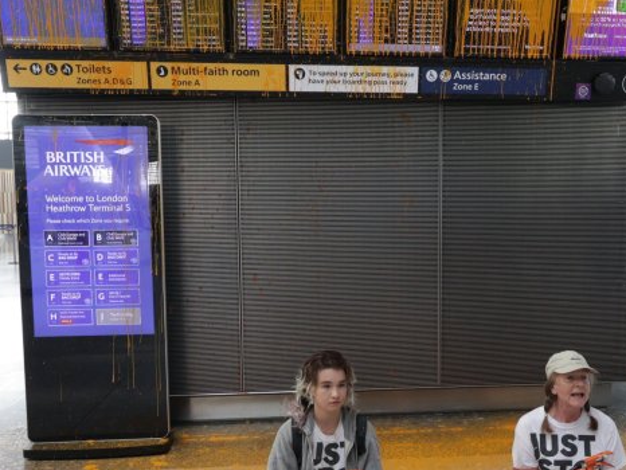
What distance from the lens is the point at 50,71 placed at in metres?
5.47

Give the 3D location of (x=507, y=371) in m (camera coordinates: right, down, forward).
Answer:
(1.76, 1.24, 6.14)

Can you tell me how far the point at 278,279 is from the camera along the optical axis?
6.05m

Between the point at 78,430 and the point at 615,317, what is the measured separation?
4.66m

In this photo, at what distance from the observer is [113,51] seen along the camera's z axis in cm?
549

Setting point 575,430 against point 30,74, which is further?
point 30,74

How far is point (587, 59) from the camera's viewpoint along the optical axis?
5.73 meters

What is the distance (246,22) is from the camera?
551 cm

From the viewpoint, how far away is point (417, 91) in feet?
18.8

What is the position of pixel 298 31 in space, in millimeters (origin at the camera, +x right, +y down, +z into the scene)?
(-101, -1623, 5561)

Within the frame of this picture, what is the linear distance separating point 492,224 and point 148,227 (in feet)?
9.68

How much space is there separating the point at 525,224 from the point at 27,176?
413cm

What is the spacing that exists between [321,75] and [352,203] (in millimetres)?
1134

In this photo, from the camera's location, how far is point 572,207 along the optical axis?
6108mm

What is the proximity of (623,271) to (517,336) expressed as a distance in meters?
1.13

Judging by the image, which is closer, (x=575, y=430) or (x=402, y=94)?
(x=575, y=430)

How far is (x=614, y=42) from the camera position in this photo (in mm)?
5694

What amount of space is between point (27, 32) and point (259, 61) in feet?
5.72

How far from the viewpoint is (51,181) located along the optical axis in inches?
210

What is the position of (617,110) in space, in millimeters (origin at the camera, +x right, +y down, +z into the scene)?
(2745, -1117, 6077)
